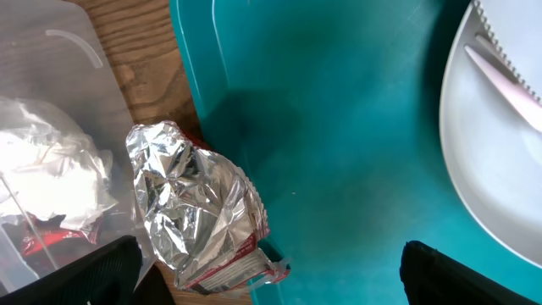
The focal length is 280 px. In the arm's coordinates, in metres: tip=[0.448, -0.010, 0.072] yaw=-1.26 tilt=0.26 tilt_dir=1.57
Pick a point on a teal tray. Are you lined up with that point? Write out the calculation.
Teal tray: at (315, 72)
Where the gripper would land: (300, 166)
Offset right in the image ≈ 0.005 m
Offset up in the image ≈ 0.053 m
Image right, in the arm's axes = (cos(yaw), sin(yaw)) = (cos(-1.26), sin(-1.26)) = (0.306, -0.952)
Image up, in the arm's axes = (-sin(yaw), cos(yaw)) = (0.952, 0.306)
Move = offset right × image right + offset up × image up = 0.005 × (0.306, -0.952) + 0.053 × (0.952, 0.306) = (0.052, 0.011) m
Goal = tip + move = (0.448, -0.010) + (0.052, 0.011) = (0.500, 0.001) m
Length of the move = √(0.052² + 0.011²) = 0.053 m
Lined up (within 0.02 m)? 0.053 ≥ 0.02, so no
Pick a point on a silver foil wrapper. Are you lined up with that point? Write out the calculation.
Silver foil wrapper: at (200, 206)
Where the gripper would land: (300, 166)
Offset right in the image ≈ -0.040 m
Offset up in the image ≈ -0.005 m
Image right, in the arm's axes = (cos(yaw), sin(yaw)) = (cos(-1.26), sin(-1.26)) = (0.306, -0.952)
Image up, in the arm's axes = (-sin(yaw), cos(yaw)) = (0.952, 0.306)
Move = offset right × image right + offset up × image up = -0.040 × (0.306, -0.952) + (-0.005) × (0.952, 0.306) = (-0.017, 0.037) m
Goal = tip + move = (0.448, -0.010) + (-0.017, 0.037) = (0.431, 0.027) m
Length of the move = √((-0.017)² + 0.037²) = 0.041 m
Lined up (within 0.02 m)? 0.041 ≥ 0.02, so no
